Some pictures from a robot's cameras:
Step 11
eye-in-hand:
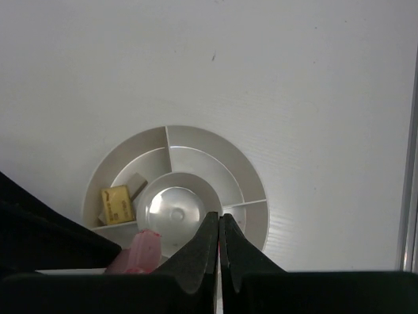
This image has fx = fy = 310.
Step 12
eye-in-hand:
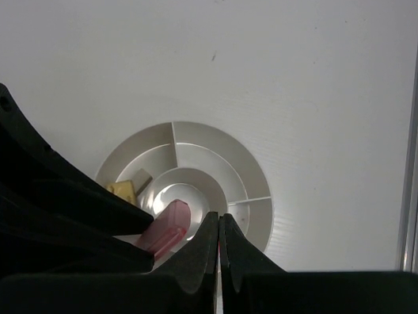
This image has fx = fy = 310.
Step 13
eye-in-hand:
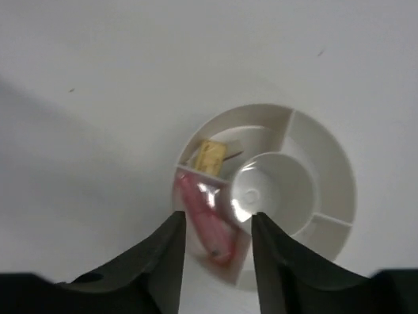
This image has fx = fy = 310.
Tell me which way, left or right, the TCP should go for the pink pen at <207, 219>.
Left.

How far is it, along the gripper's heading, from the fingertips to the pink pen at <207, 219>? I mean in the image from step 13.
0.055 meters.

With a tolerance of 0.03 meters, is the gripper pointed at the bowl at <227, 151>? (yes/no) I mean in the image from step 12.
No.

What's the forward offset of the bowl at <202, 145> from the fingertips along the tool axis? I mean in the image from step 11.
0.112 meters.

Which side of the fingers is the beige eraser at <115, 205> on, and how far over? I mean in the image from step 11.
0.088 meters left.

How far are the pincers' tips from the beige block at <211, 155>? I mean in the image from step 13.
0.124 meters.

